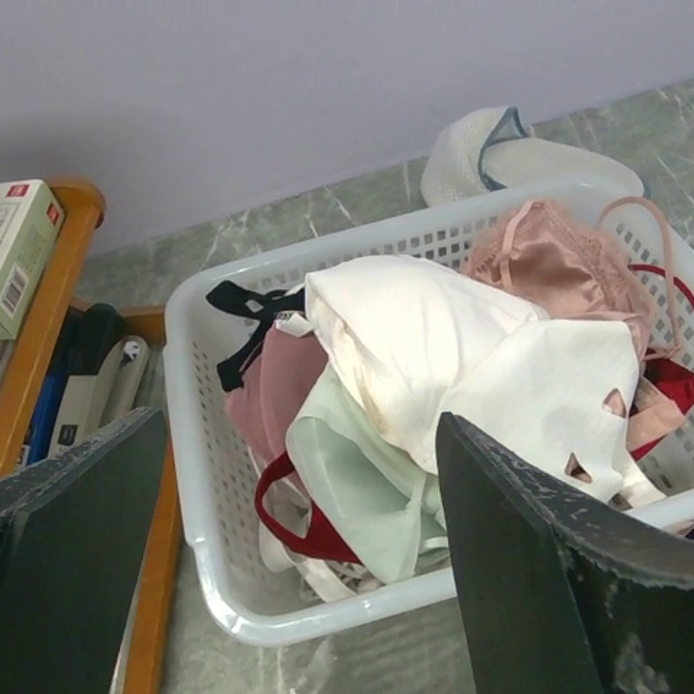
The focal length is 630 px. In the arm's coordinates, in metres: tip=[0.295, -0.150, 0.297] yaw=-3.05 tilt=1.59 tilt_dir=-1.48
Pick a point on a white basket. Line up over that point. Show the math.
White basket: at (211, 479)
Where the gripper would land: (367, 692)
Gap right in the image ≈ -0.080 m
Gap up in the image ≈ 0.091 m
Image right, in the arm's axes = (cos(yaw), sin(yaw)) = (cos(-3.05), sin(-3.05)) = (-0.996, -0.091)
Image up, in the arm's axes = (-sin(yaw), cos(yaw)) = (0.091, -0.996)
Move = gap right * image right + gap up * image up = -0.080 * (-0.996, -0.091) + 0.091 * (0.091, -0.996) = (0.088, -0.083) m
Target = tip + move = (0.295, -0.150) + (0.088, -0.083) = (0.383, -0.233) m
Length of the move = sqrt(0.088^2 + (-0.083)^2) = 0.121 m
Lined up to begin with (within 0.02 m)? 0.121 >= 0.02, so no
